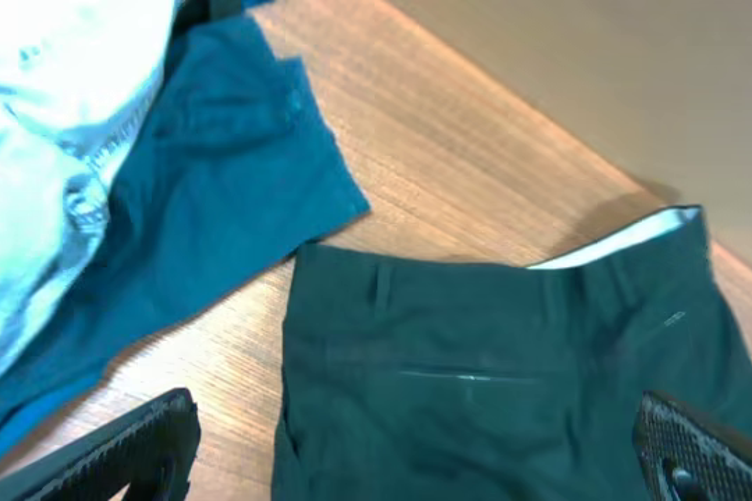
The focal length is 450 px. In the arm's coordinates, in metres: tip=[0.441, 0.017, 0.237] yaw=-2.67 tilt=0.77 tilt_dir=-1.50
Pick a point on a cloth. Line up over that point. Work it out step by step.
Cloth: at (470, 369)
Going straight down, the gripper lands at: (292, 375)
Error right in the picture ~ 0.135 m
Error up in the picture ~ 0.007 m
Picture right, in the arm's axes = (cos(yaw), sin(yaw)) = (cos(-2.67), sin(-2.67)) = (-0.891, -0.454)
Picture up, in the arm's axes = (-sin(yaw), cos(yaw)) = (0.454, -0.891)
Move = error right * picture right + error up * picture up = 0.135 * (-0.891, -0.454) + 0.007 * (0.454, -0.891) = (-0.117, -0.068) m
Target = tip + move = (0.441, 0.017) + (-0.117, -0.068) = (0.324, -0.051) m
Distance to move = sqrt((-0.117)**2 + (-0.068)**2) = 0.135 m
Lined up already (within 0.02 m)? 0.135 >= 0.02, so no
